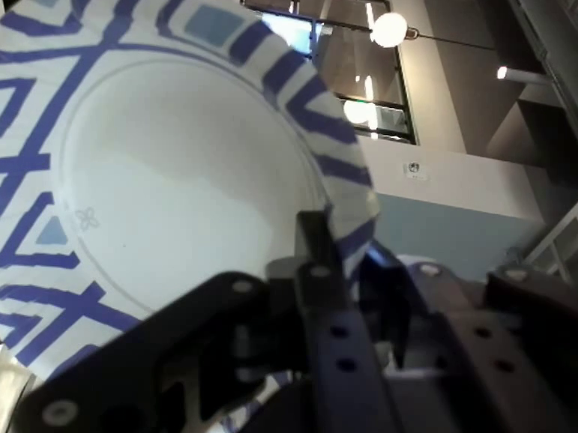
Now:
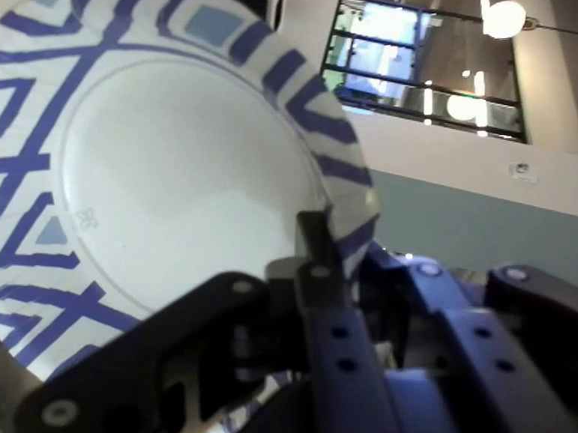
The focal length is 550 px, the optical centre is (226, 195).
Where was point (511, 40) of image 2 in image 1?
[396, 49]
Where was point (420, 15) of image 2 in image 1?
[314, 25]
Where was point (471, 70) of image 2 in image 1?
[361, 75]
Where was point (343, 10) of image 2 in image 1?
hidden
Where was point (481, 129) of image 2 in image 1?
[373, 131]
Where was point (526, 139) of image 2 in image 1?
[414, 140]
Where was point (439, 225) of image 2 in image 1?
hidden
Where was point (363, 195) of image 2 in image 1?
moved
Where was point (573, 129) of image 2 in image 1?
[453, 128]
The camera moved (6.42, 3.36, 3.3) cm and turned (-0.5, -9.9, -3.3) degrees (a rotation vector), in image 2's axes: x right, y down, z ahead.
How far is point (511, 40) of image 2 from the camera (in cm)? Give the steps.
Match in image 1: (396, 49)
Lens distortion: small
With the camera's turn undone = (396, 49) rotated by (0.5, 9.9, 3.3) degrees = (517, 46)
Parallax in x = 517 - 511 = 6 px, too small to triangulate
Depth ~ 492.0 cm
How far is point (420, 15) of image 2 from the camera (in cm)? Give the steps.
Match in image 1: (314, 25)
Lens distortion: small
With the camera's turn undone = (314, 25) rotated by (0.5, 9.9, 3.3) degrees = (426, 20)
Parallax in x = 426 - 420 = 6 px, too small to triangulate
Depth ~ 517.3 cm
